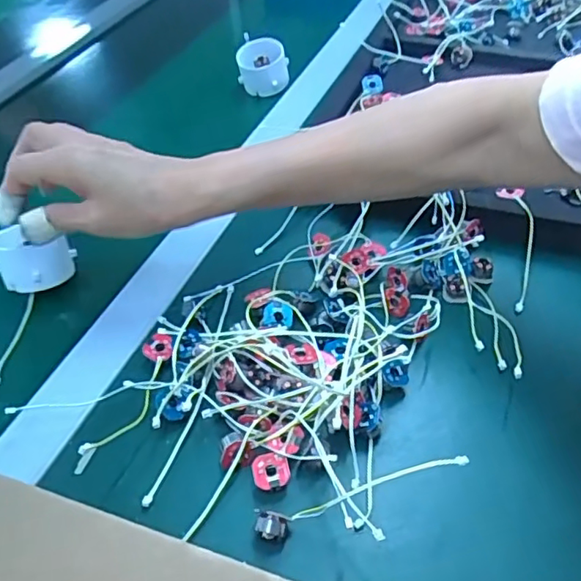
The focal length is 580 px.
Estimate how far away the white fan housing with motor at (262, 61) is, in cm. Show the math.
Edge pixels: (263, 37), (263, 97)
Actual size ≈ 6.4 cm
Size in pixels = 97 − 37 = 60 px
Distance = focal length × actual size / size in pixels = 580 × 6.4 / 60 = 61.9 cm
